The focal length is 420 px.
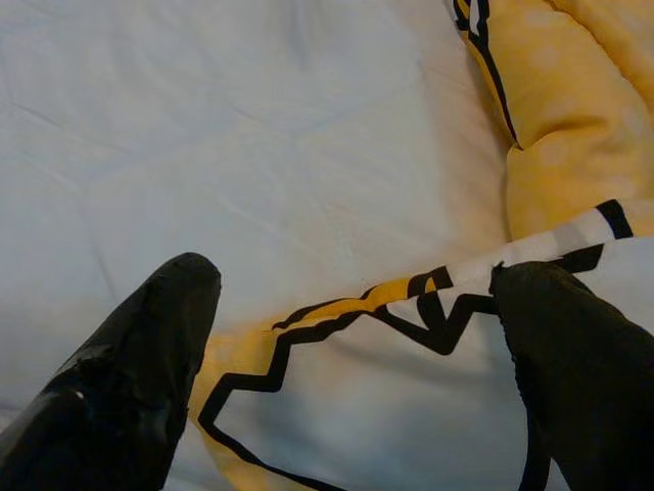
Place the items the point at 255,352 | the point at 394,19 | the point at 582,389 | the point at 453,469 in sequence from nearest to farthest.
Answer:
the point at 582,389 → the point at 453,469 → the point at 255,352 → the point at 394,19

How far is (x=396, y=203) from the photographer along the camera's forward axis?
194mm

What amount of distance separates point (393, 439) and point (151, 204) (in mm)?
148

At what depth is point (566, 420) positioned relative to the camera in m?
0.073

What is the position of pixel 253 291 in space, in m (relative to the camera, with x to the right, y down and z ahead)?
(-0.030, 0.021, 0.182)

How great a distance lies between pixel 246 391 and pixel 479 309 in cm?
8.9

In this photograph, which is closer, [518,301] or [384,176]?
[518,301]

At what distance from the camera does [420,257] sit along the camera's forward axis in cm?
18.3

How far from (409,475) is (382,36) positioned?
22.2 cm

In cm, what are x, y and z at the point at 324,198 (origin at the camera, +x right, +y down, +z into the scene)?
(0.1, -2.2, 19.6)

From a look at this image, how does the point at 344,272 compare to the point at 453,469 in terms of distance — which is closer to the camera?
the point at 453,469

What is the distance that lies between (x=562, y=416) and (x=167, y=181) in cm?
18.5

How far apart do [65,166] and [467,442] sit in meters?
0.214

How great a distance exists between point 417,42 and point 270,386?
0.201m

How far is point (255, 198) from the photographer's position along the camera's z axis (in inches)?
7.74

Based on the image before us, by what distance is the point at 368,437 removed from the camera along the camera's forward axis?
13.4 centimetres

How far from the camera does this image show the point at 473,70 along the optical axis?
0.725 ft

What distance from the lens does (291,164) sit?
20.4 cm

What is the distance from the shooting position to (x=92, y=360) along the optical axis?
0.061 m

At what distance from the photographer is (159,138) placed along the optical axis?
0.687 feet

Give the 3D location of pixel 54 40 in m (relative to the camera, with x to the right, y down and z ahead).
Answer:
(-0.154, -0.118, 0.235)

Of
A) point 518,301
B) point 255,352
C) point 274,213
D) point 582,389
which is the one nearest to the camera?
point 582,389

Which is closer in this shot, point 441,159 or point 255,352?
point 255,352
